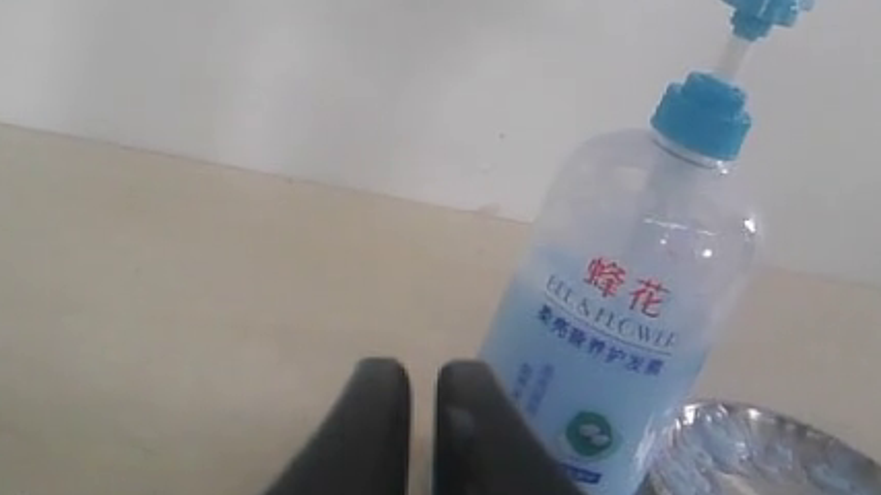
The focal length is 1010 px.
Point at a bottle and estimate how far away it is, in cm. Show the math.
Pixel: (630, 337)
Edges: (557, 178), (747, 273)
Apparent size = √((747 − 557)² + (273 − 178)²) = 212 px
True size ≈ 8.0 cm
Depth = focal length × true size ÷ apparent size = 1010 × 8.0 ÷ 212 = 38.1 cm
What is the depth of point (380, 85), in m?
0.671
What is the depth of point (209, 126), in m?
0.659
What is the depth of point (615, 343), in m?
0.372
